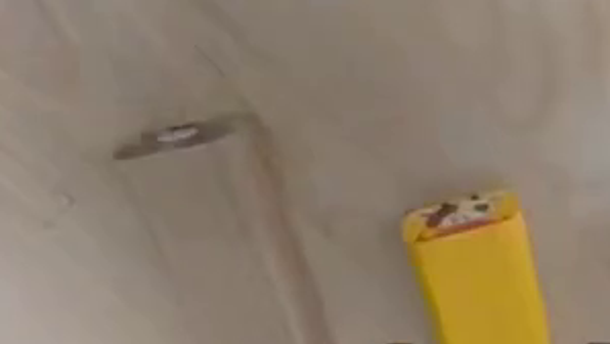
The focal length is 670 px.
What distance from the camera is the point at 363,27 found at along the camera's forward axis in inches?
5.03

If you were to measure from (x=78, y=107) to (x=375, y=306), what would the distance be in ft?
0.243

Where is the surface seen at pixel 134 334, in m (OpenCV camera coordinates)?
(-0.039, 0.039, 0.164)

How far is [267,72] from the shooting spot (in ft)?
0.439

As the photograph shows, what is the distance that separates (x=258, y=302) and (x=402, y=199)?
42mm

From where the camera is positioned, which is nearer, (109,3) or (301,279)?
(109,3)

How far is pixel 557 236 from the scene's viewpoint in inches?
5.54

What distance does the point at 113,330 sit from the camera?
0.164 metres

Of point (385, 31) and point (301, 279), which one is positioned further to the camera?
point (301, 279)

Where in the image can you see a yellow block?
(490, 332)

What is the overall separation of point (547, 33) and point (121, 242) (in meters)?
0.099

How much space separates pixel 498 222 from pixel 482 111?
0.92 inches

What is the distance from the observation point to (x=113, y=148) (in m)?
0.144

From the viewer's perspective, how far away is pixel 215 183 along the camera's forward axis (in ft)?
0.476

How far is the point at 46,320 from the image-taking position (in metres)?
0.165

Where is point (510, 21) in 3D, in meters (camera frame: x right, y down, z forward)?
(0.039, -0.028, 0.123)

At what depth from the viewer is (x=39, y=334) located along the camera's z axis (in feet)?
0.546
